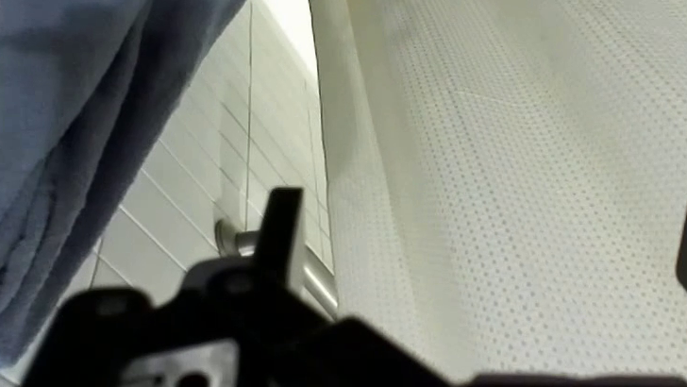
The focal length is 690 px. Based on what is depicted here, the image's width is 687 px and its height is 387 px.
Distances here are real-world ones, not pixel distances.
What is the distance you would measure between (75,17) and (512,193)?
15.36 inches

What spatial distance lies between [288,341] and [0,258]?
1.090ft

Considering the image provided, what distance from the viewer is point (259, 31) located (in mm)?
1417

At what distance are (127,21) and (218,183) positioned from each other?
1.099 ft

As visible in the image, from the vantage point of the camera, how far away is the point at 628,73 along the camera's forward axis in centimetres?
60.8

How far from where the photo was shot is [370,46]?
2.809 feet

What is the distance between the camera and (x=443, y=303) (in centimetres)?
54.8

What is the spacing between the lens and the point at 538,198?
0.581m

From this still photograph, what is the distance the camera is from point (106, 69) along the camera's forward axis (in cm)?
54.4

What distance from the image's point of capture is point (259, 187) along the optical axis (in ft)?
3.435

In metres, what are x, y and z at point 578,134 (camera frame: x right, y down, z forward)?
(0.219, -0.055, 0.635)

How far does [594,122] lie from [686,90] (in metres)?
0.088

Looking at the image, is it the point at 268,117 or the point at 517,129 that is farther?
the point at 268,117

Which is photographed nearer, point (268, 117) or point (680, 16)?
point (680, 16)

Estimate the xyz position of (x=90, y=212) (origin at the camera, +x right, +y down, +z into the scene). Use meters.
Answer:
(-0.164, 0.012, 0.457)

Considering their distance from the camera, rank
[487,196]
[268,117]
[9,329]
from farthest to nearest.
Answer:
[268,117], [487,196], [9,329]

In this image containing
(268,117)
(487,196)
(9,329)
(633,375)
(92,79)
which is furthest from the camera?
(268,117)

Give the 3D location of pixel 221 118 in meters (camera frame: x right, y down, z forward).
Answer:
(-0.179, -0.111, 1.019)

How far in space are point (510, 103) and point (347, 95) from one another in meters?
0.225

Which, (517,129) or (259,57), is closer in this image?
(517,129)

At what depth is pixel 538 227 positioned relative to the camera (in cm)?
55.3

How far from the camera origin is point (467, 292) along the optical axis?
52.9 cm

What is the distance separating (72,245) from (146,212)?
0.947 ft
